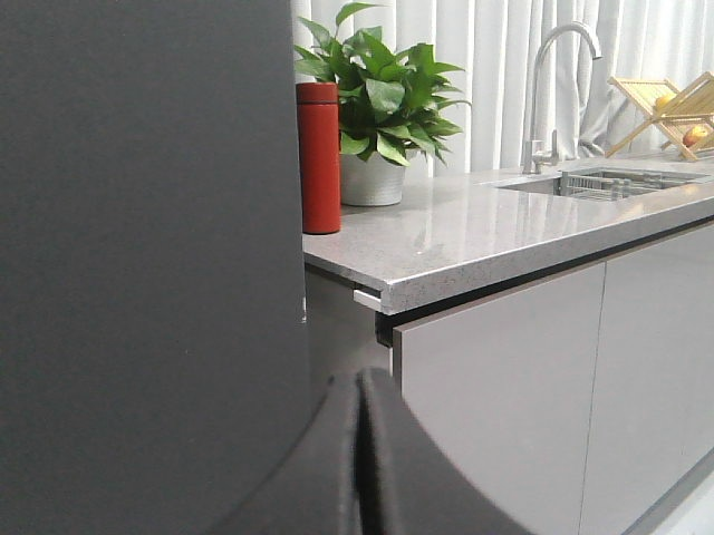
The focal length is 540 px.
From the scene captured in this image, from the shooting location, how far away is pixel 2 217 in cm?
32.4

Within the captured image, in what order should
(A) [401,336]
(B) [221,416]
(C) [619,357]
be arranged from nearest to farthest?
(B) [221,416] < (A) [401,336] < (C) [619,357]

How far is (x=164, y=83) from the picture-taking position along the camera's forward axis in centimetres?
37.2

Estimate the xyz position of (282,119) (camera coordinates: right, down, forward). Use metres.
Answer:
(-0.063, -0.109, 0.436)

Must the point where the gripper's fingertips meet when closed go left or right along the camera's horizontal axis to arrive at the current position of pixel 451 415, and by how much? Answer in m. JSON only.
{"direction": "right", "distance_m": 0.125}

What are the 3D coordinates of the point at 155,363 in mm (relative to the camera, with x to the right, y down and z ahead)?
(-154, 81, 410)

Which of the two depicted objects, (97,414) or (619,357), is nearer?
(97,414)

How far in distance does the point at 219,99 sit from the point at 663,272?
0.912 meters

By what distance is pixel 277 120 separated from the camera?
0.434 m

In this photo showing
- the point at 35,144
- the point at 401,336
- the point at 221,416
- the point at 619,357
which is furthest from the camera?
the point at 619,357

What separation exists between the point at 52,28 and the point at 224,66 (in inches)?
4.36

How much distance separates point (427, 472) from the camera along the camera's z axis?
7.5 cm

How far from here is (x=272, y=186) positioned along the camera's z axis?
444 mm

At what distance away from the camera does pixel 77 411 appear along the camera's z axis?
1.241ft

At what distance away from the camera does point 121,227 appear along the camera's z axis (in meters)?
0.373

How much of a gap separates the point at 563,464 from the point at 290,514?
1.010m

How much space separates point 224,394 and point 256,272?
0.105 metres

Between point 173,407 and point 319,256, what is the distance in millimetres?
360

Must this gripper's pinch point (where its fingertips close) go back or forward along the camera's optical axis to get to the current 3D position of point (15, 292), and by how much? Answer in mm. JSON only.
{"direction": "forward", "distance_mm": 220}

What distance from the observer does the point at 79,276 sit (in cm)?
36.1

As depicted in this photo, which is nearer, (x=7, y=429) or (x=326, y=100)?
(x=7, y=429)

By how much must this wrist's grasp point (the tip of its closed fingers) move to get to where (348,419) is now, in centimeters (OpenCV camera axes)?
(-0.3, -0.5, -2.7)

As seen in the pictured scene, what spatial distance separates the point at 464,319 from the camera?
2.438 ft

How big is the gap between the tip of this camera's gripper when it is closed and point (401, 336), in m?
0.565

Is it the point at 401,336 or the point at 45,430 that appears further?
the point at 401,336

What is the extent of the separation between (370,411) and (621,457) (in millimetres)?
1150

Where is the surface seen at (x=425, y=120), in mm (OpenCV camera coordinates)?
(116, -245, 991)
